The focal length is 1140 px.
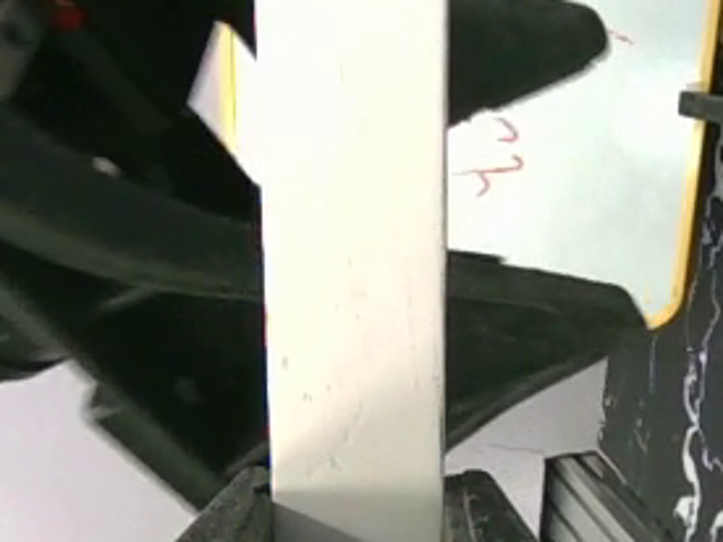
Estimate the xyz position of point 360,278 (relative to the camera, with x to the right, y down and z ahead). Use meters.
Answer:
(0.000, 0.001, 0.121)

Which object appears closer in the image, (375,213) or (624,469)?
(375,213)

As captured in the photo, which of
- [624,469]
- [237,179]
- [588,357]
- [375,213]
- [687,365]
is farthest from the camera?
[624,469]

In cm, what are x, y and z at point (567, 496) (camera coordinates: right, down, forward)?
(15.4, 16.8, 82.9)

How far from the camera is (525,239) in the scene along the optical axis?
63.8cm

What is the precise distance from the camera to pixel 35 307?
0.588 feet

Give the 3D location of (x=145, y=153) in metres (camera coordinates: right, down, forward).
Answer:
(-0.046, -0.025, 0.252)

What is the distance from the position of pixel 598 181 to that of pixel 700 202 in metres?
0.065

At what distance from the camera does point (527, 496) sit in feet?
2.764

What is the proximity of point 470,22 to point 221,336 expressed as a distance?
0.353ft

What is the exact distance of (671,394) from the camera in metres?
0.670

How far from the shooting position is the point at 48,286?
0.594 ft

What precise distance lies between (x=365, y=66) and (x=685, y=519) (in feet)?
1.983

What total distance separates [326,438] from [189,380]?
0.079 metres

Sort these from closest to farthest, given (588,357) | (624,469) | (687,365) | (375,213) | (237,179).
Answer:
(375,213) → (588,357) → (237,179) → (687,365) → (624,469)

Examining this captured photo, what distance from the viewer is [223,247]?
0.187 metres

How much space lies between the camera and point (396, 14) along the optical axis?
0.116 m

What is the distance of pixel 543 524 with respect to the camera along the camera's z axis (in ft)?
2.837

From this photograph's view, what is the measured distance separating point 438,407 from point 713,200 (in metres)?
0.527

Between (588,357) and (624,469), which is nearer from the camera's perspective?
(588,357)

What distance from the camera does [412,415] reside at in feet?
0.403

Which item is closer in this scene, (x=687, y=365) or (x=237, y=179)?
(x=237, y=179)

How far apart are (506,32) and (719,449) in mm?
419
